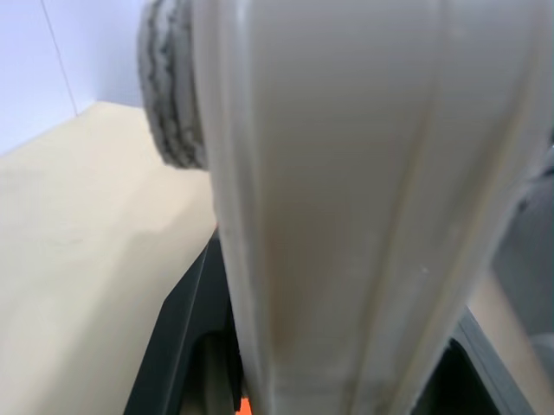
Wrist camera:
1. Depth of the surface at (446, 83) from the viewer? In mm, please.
Approximately 49 millimeters
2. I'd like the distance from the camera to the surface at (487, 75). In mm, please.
Approximately 49 millimeters
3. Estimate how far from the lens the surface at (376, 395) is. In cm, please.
Approximately 6.4 centimeters
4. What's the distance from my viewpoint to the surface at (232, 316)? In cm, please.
Approximately 6.4 centimeters
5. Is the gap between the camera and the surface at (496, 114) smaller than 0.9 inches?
No
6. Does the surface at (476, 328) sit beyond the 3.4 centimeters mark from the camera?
Yes
